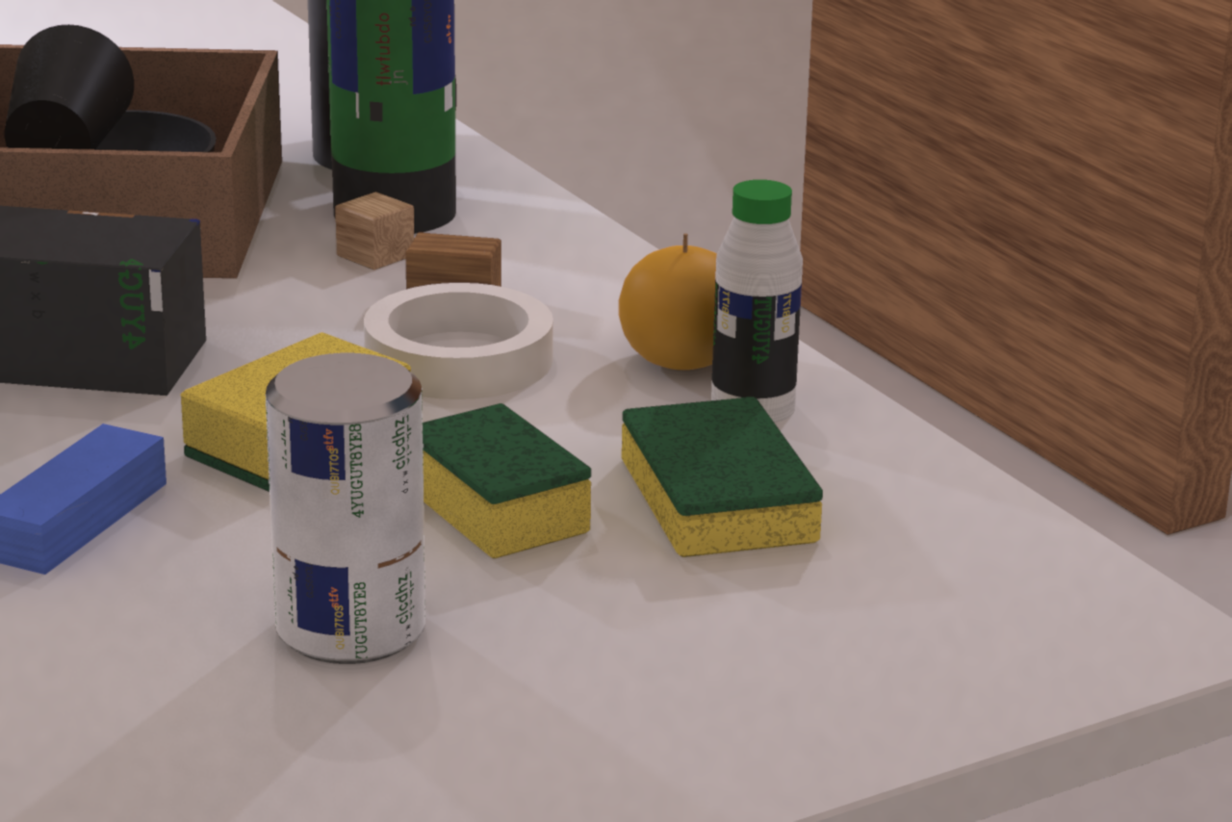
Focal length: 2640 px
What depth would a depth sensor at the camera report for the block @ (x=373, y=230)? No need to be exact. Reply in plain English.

I'd estimate 1.5 m.

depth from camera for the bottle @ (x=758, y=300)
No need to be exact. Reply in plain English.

Approximately 1.3 m.

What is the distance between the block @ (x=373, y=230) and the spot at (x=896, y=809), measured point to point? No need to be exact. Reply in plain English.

Approximately 0.6 m.

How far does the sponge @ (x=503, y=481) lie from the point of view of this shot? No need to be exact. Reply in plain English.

Around 1.2 m.

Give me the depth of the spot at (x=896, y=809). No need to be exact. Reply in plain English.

1.1 m, roughly.

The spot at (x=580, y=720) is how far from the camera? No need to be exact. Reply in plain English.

Close to 1.1 m.

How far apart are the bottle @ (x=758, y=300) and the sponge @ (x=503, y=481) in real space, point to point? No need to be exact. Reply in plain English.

That's roughly 0.2 m.

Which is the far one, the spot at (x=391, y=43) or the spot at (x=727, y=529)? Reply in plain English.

I'd go with the spot at (x=391, y=43).

